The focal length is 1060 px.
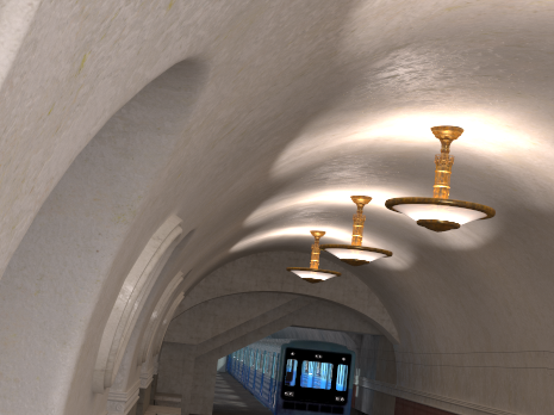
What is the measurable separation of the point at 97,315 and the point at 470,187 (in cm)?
745

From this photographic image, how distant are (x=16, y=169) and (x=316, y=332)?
36887mm

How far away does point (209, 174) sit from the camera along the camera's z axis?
6889 millimetres

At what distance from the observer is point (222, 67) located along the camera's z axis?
162 inches

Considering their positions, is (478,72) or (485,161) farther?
(485,161)

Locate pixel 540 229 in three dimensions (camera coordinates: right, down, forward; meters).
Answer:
(3.00, 0.25, 11.95)

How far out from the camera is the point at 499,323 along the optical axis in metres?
15.9

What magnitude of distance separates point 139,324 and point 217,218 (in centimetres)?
137

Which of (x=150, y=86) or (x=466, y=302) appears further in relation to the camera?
(x=466, y=302)

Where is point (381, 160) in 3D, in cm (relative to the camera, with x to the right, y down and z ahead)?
(115, -51, 1153)

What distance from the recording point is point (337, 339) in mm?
33742

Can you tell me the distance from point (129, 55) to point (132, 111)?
1.75 metres

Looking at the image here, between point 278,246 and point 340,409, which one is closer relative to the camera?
point 278,246

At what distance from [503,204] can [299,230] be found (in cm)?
751

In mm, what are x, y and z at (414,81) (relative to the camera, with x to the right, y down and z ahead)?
(1006, -920, 7764)

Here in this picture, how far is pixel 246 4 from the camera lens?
11.6ft

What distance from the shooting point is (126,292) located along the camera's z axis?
6203 mm

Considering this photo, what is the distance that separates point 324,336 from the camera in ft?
121

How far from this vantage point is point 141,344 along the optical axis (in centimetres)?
1214

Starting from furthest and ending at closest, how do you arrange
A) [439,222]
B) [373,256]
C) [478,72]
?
[373,256] > [439,222] > [478,72]

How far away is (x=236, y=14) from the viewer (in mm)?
3551

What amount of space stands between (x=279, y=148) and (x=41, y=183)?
617 cm

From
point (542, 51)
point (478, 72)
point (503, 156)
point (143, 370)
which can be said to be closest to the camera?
point (542, 51)
